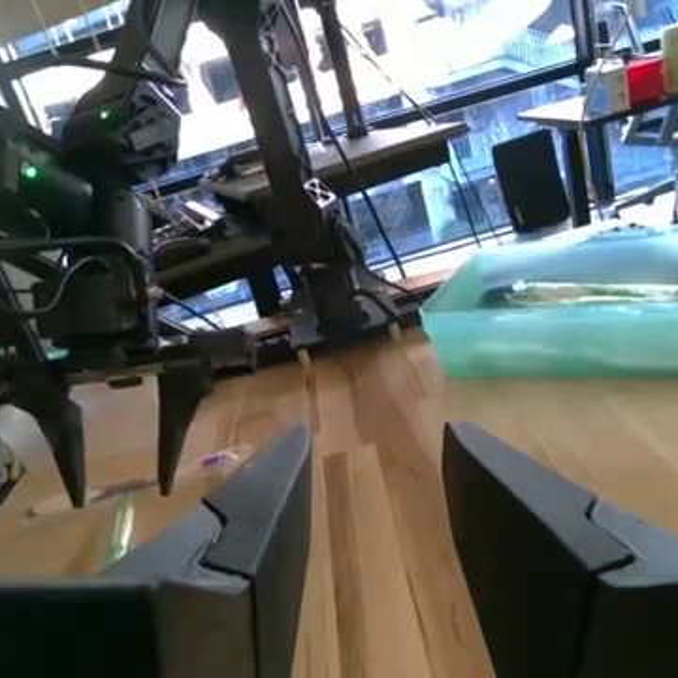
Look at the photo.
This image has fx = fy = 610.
Prompt: does the tool need to go right to center on the teal bin near x=675, y=339
1) Yes
2) No
Response: 1

Prompt: Measured only along the gripper's pointing direction, how far away from the fingertips is the teal bin near x=675, y=339?
1) 153 mm
2) 328 mm
Response: 2

